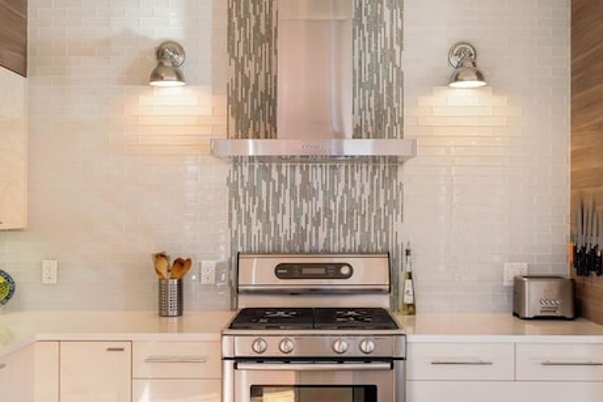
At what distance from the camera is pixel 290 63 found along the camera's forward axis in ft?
9.92

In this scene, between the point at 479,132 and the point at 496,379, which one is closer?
the point at 496,379

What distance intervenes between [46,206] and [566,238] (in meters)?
2.71

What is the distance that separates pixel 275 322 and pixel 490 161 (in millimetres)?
1410

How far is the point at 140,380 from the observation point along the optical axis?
2.71 metres

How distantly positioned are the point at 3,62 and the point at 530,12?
264cm

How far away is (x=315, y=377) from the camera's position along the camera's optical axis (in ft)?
8.76

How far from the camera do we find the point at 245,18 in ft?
10.8

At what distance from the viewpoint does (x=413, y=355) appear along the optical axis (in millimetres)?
2707

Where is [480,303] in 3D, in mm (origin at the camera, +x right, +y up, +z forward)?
(934, -533, 3276)

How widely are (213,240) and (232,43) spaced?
1.03m

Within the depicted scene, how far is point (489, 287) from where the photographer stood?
3277 mm

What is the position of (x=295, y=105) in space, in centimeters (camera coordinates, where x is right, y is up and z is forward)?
(-3, 45, 301)

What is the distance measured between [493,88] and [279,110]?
1150mm

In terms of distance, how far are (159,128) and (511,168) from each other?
6.06 feet

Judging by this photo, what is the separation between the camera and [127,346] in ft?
8.93

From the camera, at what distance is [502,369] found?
106 inches

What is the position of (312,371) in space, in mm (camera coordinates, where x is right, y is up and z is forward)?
(48, -721, 2665)

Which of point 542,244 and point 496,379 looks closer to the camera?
point 496,379

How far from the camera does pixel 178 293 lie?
10.3 feet
